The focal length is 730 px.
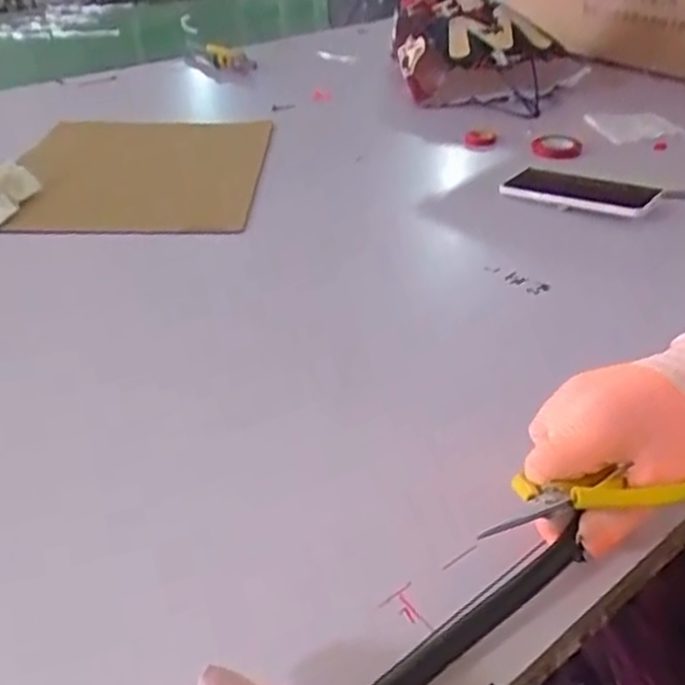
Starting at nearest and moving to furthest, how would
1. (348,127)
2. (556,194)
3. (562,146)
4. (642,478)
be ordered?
(642,478), (556,194), (562,146), (348,127)

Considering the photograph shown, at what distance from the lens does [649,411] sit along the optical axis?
37.3cm

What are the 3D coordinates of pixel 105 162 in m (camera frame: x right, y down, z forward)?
(-0.341, -0.259, 1.054)

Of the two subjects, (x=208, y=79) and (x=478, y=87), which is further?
(x=208, y=79)

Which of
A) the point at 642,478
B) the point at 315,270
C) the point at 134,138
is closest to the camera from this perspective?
the point at 642,478

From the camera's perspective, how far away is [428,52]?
3.736ft

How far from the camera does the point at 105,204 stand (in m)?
1.094

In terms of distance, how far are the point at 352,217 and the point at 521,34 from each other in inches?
15.07

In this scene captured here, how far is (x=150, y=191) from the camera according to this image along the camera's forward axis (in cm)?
117.6

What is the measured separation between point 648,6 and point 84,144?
0.988 meters

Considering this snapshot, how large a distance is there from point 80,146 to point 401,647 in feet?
2.831

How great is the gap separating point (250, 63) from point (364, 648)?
118.0 cm

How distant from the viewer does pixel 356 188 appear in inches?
47.96

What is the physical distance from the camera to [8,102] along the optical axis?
1148 mm

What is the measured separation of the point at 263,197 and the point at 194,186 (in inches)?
8.02

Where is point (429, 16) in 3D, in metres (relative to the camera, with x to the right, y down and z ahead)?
(0.142, -0.530, 1.189)

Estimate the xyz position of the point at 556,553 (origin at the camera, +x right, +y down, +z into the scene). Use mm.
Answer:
(110, 108, 375)

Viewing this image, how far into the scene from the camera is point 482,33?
3.695 ft

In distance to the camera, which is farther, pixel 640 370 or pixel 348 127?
pixel 348 127

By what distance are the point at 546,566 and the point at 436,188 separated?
1.073 m

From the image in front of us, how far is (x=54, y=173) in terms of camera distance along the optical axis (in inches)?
38.82

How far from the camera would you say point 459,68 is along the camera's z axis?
1103 millimetres

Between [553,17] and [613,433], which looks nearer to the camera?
[613,433]
